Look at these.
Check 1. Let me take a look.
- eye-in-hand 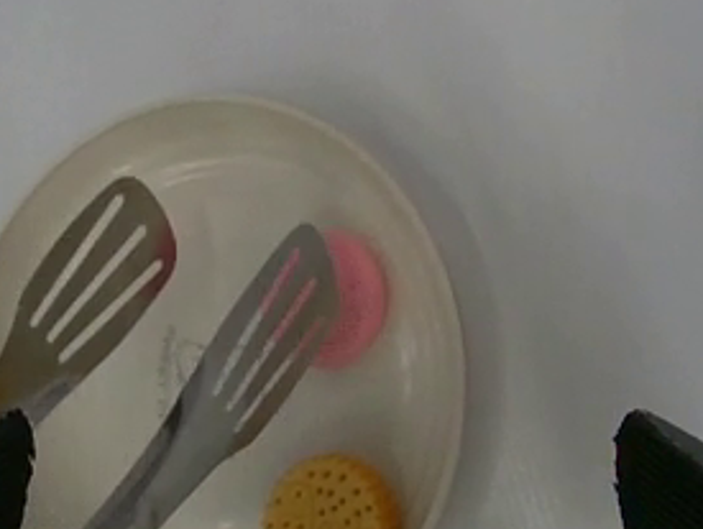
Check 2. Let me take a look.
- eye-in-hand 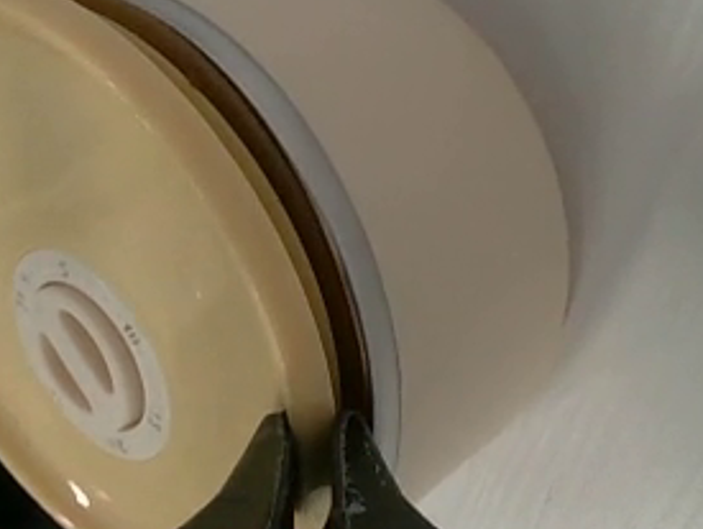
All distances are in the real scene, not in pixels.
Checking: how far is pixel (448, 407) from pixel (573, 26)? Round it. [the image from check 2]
3 inches
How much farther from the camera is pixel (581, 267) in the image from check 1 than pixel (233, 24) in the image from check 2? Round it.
6 inches
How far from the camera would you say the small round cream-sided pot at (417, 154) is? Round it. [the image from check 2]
6 inches
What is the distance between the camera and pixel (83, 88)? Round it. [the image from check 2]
6 inches
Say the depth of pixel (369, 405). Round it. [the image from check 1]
13 inches
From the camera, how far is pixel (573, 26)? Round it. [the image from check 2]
7 inches
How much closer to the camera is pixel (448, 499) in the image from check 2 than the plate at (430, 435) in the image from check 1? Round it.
3 inches
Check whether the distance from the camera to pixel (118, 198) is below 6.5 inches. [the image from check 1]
No
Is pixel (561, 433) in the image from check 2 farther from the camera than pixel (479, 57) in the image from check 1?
No
